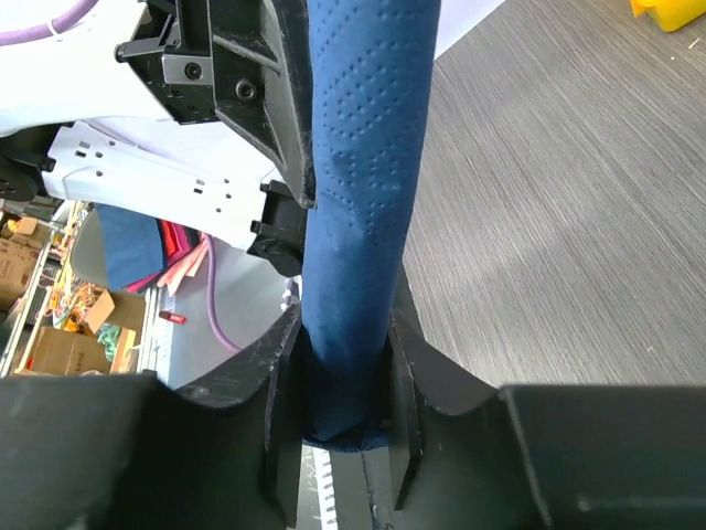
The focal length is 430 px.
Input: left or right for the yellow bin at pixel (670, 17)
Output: Right.
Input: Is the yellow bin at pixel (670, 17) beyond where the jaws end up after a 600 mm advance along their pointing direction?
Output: No.
